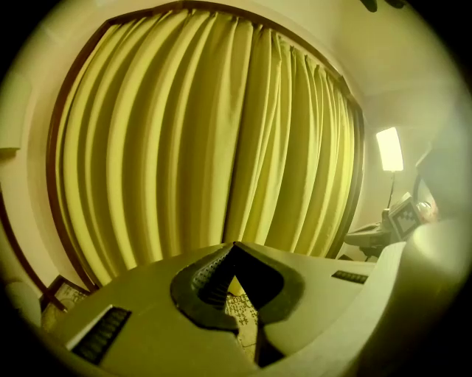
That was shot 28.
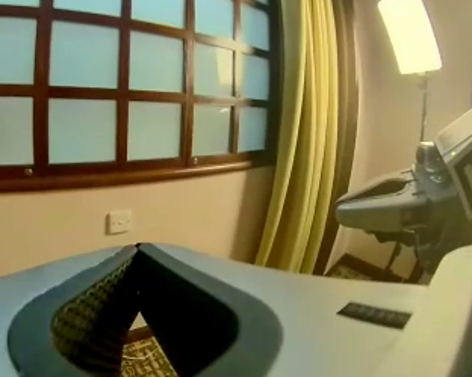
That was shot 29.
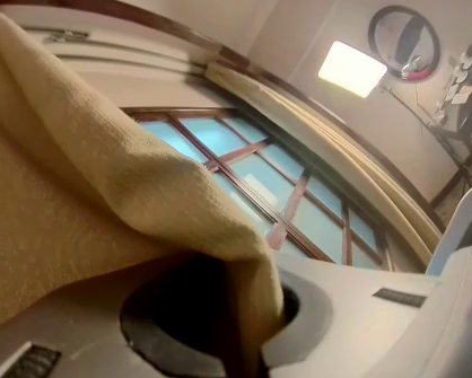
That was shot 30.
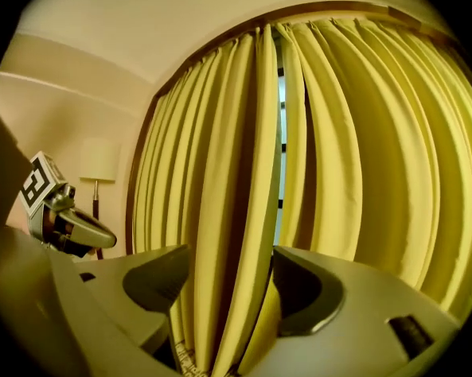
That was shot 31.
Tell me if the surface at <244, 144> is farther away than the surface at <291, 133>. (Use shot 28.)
Nope.

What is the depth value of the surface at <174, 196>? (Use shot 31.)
The surface at <174, 196> sits about 565 millimetres away.

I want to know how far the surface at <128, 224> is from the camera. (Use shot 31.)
Maybe 892 millimetres.

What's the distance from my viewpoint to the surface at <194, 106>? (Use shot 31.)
Its depth is about 599 millimetres.

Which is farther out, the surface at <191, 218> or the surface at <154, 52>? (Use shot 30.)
The surface at <154, 52> is further.

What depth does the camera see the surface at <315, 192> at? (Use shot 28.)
The surface at <315, 192> sits about 812 millimetres away.

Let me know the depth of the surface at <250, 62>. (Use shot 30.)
Roughly 883 millimetres.

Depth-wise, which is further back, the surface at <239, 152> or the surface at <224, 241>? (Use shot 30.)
The surface at <239, 152> is more distant.

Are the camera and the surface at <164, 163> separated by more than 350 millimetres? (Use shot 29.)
Yep.

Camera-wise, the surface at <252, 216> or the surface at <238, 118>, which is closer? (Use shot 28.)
That's the surface at <238, 118>.

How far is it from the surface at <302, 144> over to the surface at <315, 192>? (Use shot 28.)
roughly 434 millimetres

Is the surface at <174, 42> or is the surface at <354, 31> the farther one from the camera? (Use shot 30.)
Farther: the surface at <354, 31>

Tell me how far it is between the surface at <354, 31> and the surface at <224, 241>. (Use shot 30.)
About 2136 millimetres apart.

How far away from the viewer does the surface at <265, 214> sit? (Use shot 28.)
626 millimetres, roughly.

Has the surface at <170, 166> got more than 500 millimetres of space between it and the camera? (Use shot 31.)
Yep.

